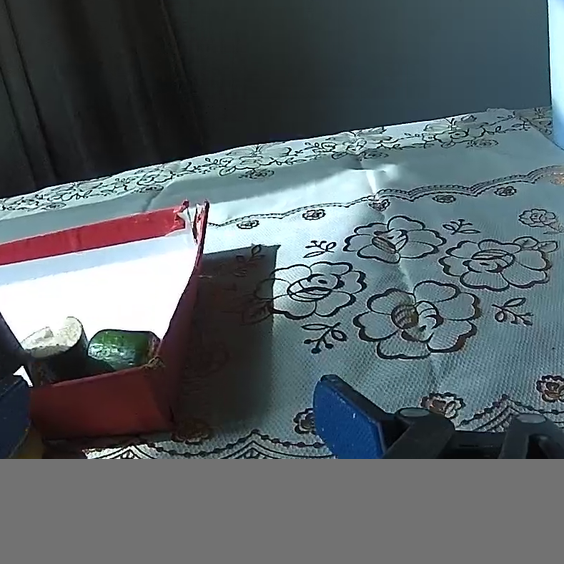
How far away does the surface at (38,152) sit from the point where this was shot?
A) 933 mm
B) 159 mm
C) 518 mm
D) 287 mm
A
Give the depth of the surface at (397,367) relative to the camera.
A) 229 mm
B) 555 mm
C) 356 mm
A
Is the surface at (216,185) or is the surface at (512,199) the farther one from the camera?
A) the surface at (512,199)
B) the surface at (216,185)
B
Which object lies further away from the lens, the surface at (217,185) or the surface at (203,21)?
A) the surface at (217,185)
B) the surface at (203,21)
B
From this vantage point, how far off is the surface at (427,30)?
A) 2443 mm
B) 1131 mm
B
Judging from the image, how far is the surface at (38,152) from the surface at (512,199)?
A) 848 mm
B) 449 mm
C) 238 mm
A
